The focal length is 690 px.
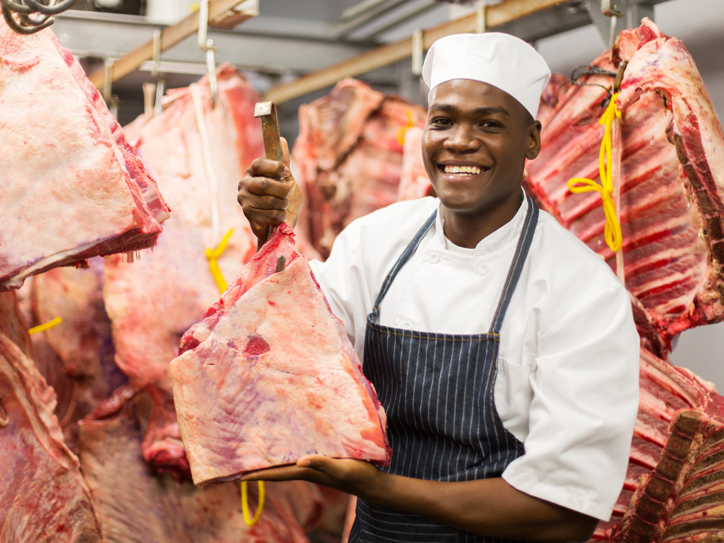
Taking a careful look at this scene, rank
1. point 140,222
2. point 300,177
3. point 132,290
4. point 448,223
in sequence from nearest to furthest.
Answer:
point 140,222
point 448,223
point 132,290
point 300,177

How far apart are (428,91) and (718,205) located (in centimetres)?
77

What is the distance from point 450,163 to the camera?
5.16 feet

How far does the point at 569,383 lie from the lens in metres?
1.39

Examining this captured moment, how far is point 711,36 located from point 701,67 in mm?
92

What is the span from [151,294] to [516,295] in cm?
113

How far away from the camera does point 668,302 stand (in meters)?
1.88

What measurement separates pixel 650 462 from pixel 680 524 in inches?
6.4

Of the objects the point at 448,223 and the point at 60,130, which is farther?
the point at 448,223

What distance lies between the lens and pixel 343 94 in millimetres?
2802

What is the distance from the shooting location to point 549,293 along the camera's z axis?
151cm

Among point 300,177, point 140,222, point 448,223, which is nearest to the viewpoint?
point 140,222

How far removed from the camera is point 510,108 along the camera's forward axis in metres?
1.57

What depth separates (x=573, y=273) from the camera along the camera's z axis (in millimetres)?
1530

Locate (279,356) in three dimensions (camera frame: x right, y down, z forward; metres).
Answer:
(-0.17, 0.18, 1.44)

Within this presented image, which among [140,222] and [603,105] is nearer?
[140,222]

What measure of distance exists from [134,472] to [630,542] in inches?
56.7

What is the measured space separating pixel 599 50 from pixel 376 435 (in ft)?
6.05

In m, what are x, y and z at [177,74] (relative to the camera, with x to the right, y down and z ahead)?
(-0.78, -0.84, 2.93)

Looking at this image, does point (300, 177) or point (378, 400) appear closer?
point (378, 400)

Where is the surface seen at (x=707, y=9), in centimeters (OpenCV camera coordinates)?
(102, -77, 206)

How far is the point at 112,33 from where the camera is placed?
2.69 meters

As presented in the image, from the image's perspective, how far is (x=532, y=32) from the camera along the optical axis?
7.48ft
